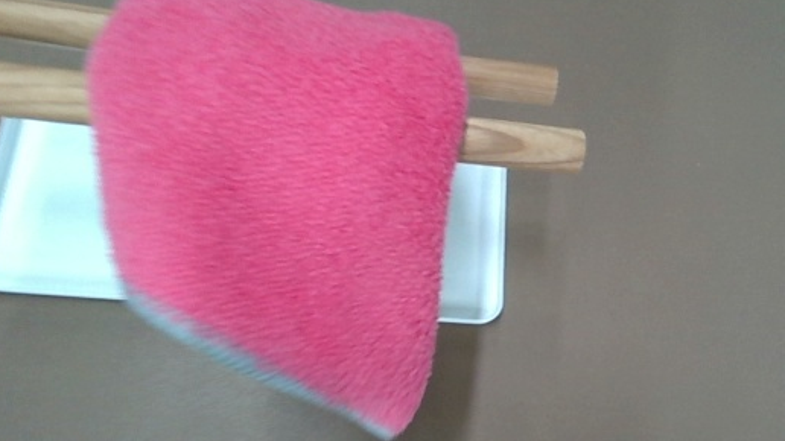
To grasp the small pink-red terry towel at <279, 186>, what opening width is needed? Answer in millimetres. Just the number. 91
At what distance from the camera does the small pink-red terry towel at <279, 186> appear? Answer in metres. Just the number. 0.156
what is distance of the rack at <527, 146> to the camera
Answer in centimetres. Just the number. 17.0
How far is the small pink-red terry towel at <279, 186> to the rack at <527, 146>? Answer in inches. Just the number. 2.7
